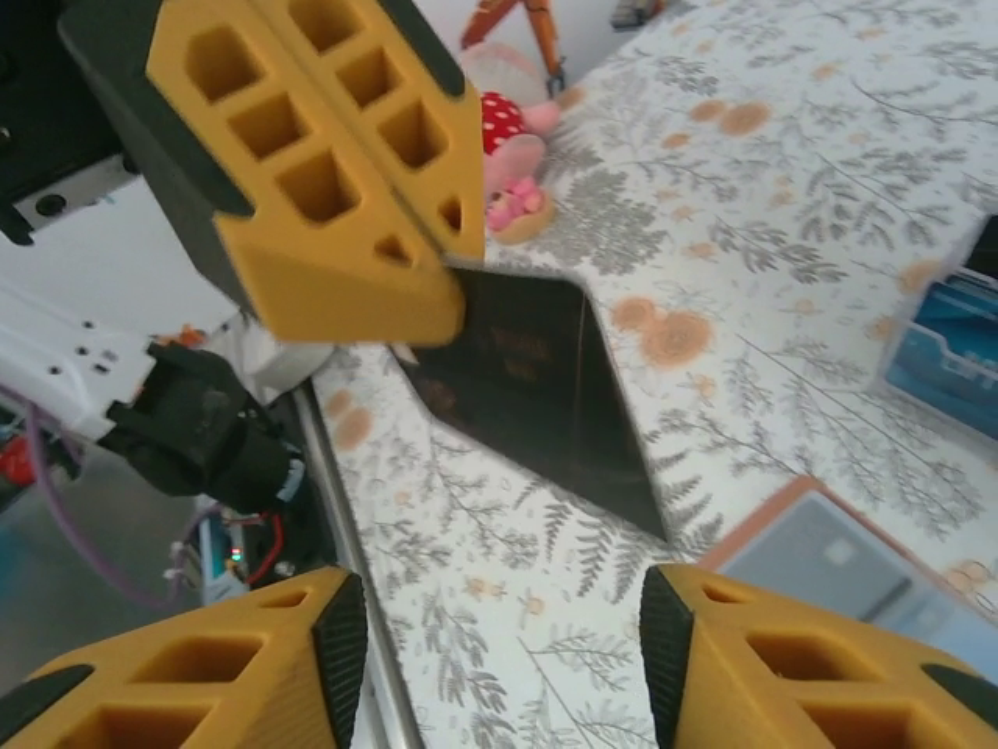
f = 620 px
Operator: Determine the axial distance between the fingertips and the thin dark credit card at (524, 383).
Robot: Approximately 3 centimetres.
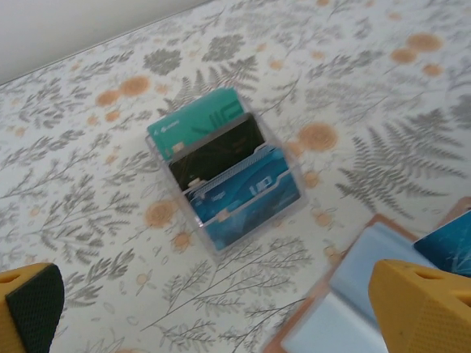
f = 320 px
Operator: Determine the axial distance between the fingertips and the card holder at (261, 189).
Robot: Approximately 18 centimetres.
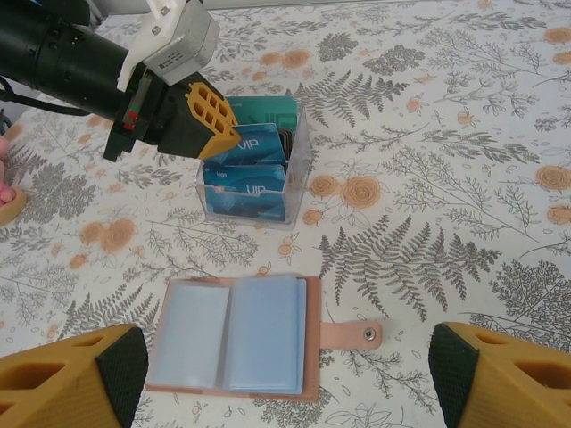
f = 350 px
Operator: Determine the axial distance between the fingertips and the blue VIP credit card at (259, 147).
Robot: Approximately 26 centimetres.
